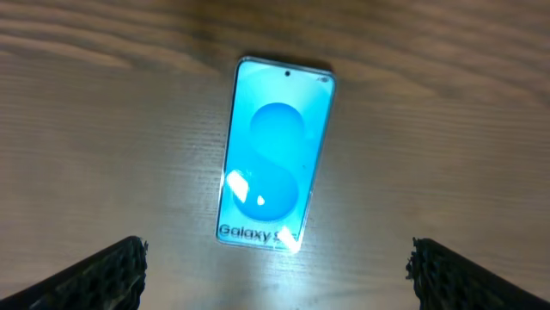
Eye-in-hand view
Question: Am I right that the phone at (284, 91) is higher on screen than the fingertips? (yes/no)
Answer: Yes.

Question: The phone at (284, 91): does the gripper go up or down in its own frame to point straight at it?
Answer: Up.

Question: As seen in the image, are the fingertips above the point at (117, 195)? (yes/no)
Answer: No.

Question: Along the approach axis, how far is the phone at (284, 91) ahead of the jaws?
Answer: 121 mm.

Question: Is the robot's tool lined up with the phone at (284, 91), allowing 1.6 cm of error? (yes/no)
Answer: No.

